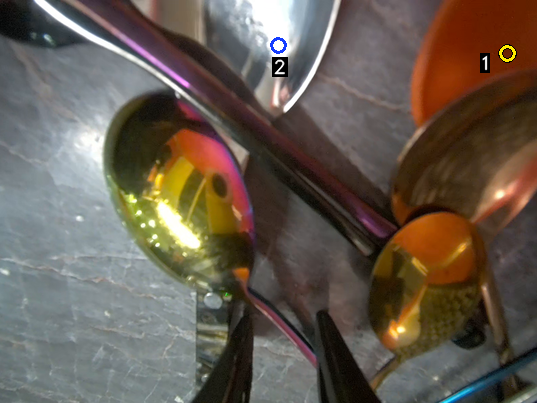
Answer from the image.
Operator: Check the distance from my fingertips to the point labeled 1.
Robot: Close to 10.7 cm.
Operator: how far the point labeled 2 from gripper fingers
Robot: Looks like 9.5 cm.
